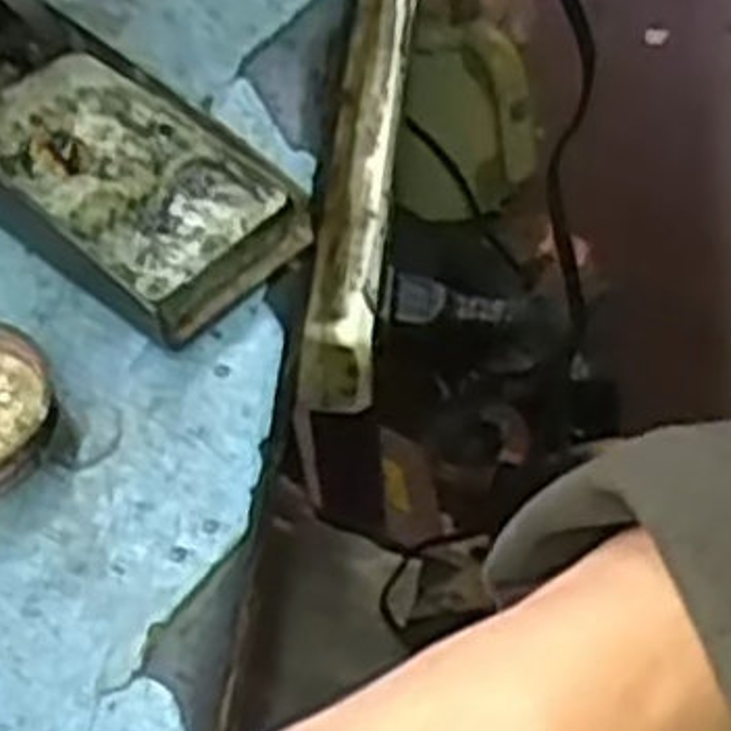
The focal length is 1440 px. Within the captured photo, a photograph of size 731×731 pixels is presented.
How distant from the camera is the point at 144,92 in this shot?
512 mm

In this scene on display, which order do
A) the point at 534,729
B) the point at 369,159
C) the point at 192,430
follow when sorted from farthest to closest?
the point at 369,159 → the point at 192,430 → the point at 534,729

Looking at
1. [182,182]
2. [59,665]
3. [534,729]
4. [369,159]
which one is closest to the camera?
[534,729]

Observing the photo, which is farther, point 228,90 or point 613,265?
point 613,265

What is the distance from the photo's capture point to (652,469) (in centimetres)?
26.4

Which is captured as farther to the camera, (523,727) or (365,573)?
(365,573)

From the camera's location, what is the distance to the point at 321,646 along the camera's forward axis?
0.975 m

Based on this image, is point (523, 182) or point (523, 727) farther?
point (523, 182)

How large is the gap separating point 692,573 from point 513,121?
130.7 centimetres

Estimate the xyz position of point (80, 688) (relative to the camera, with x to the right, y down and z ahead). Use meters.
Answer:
(-0.076, 0.087, 0.395)

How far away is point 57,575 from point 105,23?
9.86 inches

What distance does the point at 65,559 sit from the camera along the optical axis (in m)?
0.421

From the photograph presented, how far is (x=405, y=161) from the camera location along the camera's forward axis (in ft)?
5.189

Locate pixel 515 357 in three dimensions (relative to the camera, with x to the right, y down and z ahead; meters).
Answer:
(0.151, -0.008, 1.436)

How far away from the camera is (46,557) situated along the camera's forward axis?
0.422 m

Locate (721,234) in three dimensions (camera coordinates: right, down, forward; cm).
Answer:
(39.9, -14.7, 158.3)

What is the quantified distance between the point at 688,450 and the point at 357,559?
76.2 cm

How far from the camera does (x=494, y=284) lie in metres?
1.607

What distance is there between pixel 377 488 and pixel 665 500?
3.040 feet

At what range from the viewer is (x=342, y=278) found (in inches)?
20.50

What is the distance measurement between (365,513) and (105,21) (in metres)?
0.629

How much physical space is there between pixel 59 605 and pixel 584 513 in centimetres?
19.4

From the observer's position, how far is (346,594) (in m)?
1.007
